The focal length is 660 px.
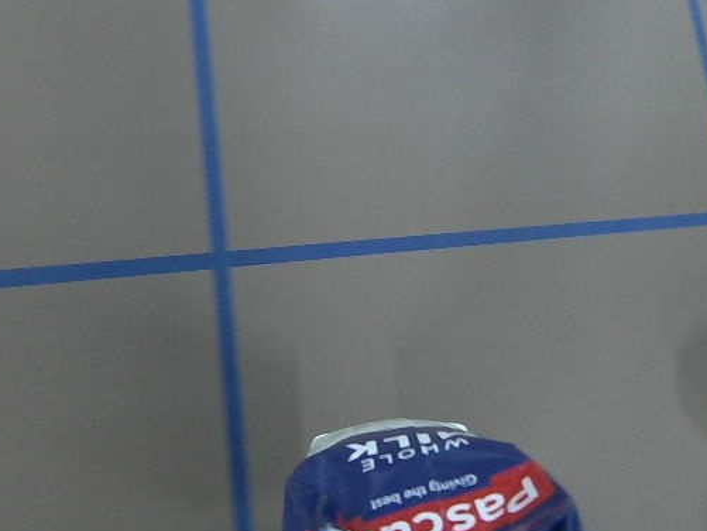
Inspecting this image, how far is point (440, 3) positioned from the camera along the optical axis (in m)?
0.472

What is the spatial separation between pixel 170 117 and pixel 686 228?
14.83 inches

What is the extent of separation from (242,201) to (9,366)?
0.520ft

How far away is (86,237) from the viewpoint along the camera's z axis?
38.6 cm

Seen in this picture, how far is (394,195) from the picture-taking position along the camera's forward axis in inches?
17.15

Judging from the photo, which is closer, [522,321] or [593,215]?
[522,321]

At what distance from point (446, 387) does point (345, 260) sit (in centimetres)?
10.5

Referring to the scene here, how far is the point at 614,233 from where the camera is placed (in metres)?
0.470

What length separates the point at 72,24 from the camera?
40.7cm

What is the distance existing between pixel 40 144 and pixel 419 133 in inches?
9.22

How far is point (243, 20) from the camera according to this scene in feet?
1.423

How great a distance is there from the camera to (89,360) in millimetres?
373

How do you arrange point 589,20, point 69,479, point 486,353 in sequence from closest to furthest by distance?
1. point 69,479
2. point 486,353
3. point 589,20

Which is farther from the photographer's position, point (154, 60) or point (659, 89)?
point (659, 89)

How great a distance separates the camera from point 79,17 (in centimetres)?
40.9

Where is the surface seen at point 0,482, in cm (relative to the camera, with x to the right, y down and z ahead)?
(-18.6, 11.5, 35.2)

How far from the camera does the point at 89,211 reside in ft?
1.275

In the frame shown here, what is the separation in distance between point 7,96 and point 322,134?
18.4 cm

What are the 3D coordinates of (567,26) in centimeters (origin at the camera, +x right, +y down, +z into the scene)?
(16.2, -18.1, 49.5)

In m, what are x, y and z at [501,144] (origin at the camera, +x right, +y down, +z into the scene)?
(0.105, -0.085, 0.462)

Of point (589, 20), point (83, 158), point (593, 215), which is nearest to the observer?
point (83, 158)

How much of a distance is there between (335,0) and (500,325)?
247mm

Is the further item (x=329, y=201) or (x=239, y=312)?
(x=329, y=201)
